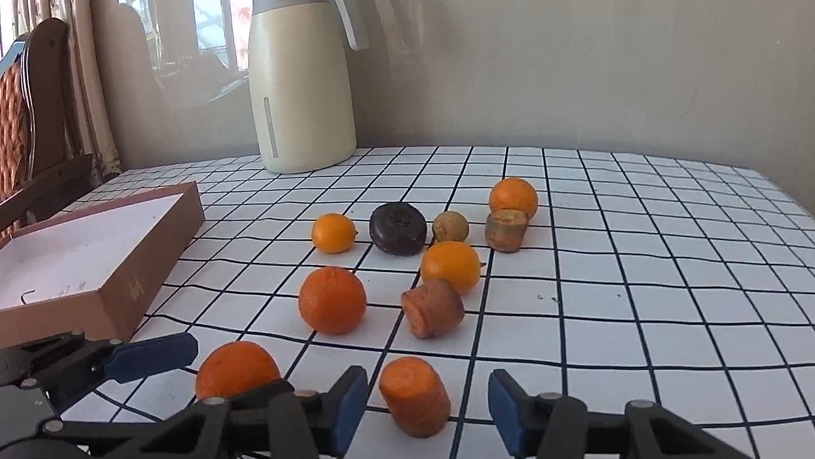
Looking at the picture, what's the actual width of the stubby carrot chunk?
26 mm
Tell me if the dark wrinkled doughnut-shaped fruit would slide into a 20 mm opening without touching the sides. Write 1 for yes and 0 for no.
0
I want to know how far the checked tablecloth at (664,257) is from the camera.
284 mm
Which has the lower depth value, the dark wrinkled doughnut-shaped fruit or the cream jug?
the dark wrinkled doughnut-shaped fruit
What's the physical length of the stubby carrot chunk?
37 mm
